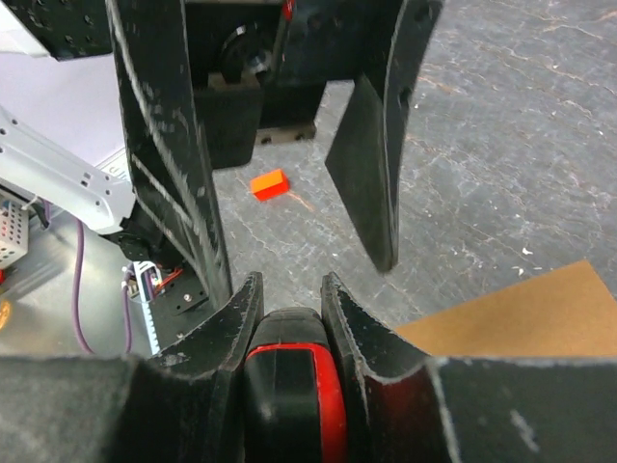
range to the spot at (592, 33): 572 mm
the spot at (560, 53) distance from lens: 575 mm
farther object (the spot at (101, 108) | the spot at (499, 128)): the spot at (101, 108)
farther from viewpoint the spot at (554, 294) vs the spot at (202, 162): the spot at (554, 294)
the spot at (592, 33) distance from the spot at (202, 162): 647 mm
